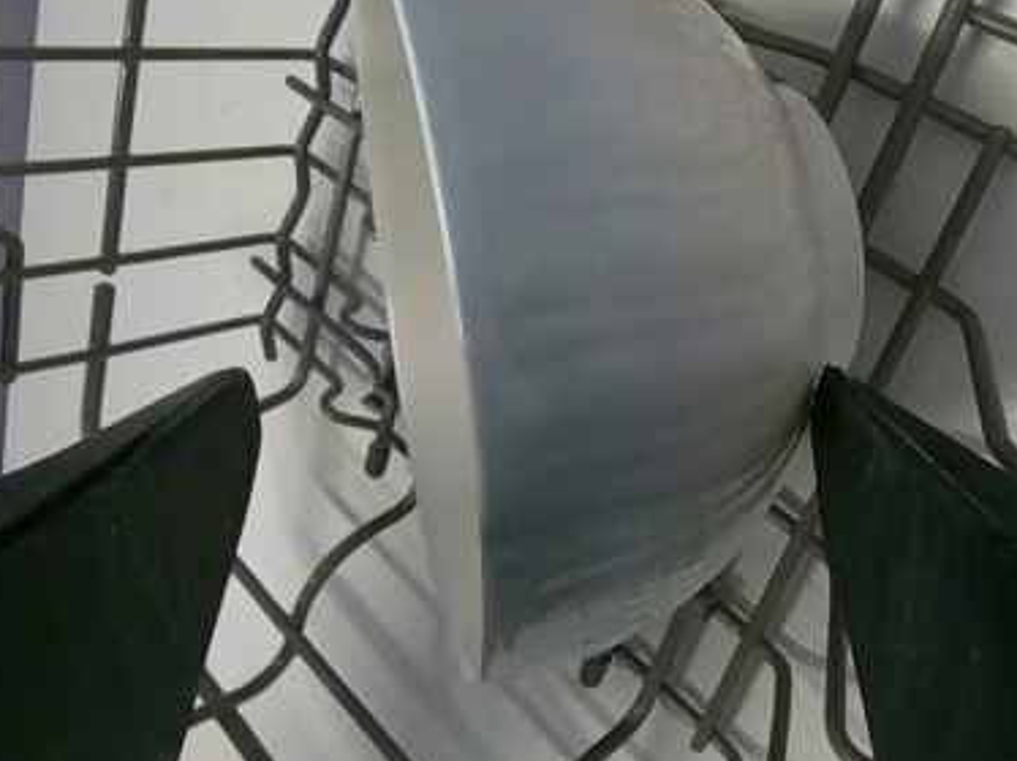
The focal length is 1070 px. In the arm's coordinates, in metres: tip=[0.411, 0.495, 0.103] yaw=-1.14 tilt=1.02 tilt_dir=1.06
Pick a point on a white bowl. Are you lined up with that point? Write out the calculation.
White bowl: at (621, 254)
Spot straight below the gripper: (832, 328)
Offset right in the picture ≈ 0.027 m (measured in the arm's xy plane; from this camera angle, the point appears left of the landing spot)
Offset up in the picture ≈ 0.024 m
Picture right, in the arm's axes = (cos(yaw), sin(yaw)) = (cos(-1.14), sin(-1.14)) = (0.418, -0.909)
Picture up, in the arm's axes = (-sin(yaw), cos(yaw)) = (0.909, 0.418)
Move = offset right × picture right + offset up × picture up = 0.027 × (0.418, -0.909) + 0.024 × (0.909, 0.418) = (0.033, -0.015) m
Goal = tip + move = (0.411, 0.495) + (0.033, -0.015) = (0.444, 0.480) m
Distance to move = √(0.033² + (-0.015)²) = 0.036 m
Lined up (within 0.02 m)? 0.036 ≥ 0.02, so no
